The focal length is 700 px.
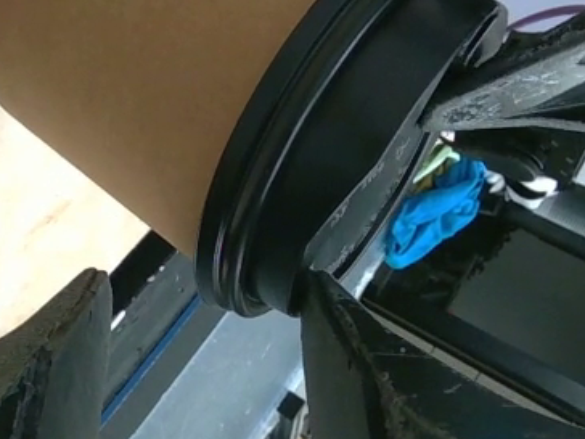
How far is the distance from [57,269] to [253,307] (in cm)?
13.6

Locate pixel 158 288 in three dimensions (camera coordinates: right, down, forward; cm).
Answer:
(-6.9, 3.5, 34.9)

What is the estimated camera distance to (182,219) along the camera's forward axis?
131mm

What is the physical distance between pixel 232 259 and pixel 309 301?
1.6cm

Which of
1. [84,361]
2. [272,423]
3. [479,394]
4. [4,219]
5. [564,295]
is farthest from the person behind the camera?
[564,295]

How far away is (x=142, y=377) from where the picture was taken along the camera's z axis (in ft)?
1.225

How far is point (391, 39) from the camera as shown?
11.8 cm

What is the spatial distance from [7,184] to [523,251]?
4.972 m

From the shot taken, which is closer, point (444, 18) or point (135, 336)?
point (444, 18)

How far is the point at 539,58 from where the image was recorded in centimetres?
14.2

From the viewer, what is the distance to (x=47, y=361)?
0.090 m

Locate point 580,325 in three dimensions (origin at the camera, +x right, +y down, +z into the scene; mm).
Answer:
(1759, 652, 4566)

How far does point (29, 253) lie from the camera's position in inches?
9.11

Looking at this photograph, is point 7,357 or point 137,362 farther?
point 137,362

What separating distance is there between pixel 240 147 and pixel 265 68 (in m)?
0.014

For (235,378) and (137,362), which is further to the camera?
(235,378)

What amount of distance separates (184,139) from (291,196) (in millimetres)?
22

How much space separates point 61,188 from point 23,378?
15.6 centimetres

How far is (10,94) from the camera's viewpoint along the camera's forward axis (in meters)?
0.153

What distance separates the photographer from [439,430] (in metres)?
0.071

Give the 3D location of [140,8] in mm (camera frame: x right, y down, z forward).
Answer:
(-29, -40, 127)

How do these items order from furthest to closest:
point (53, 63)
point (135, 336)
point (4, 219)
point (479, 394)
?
point (135, 336)
point (4, 219)
point (53, 63)
point (479, 394)

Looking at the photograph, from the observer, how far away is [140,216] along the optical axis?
14.5 centimetres
